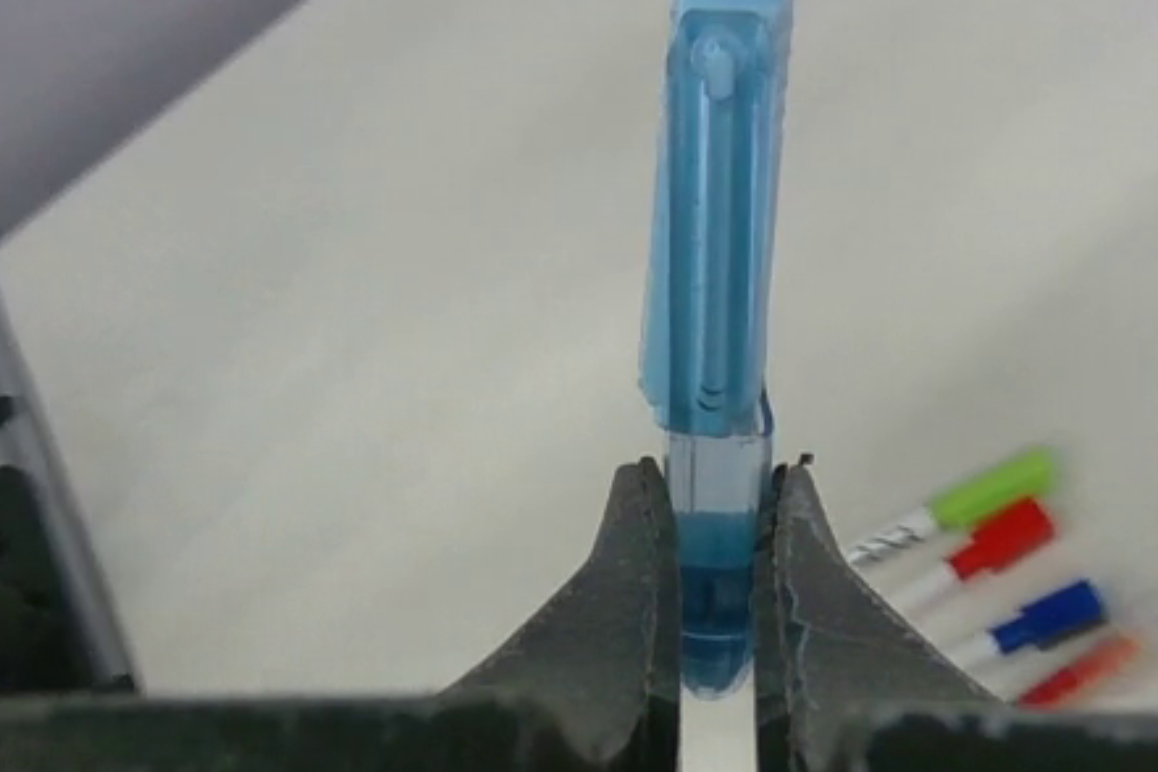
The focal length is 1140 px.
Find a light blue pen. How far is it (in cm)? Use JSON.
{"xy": [723, 53], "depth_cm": 11.1}
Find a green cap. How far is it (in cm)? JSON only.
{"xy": [1025, 476], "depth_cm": 35.5}
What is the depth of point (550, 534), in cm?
41.2
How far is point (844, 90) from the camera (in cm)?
47.8
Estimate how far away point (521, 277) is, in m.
0.48
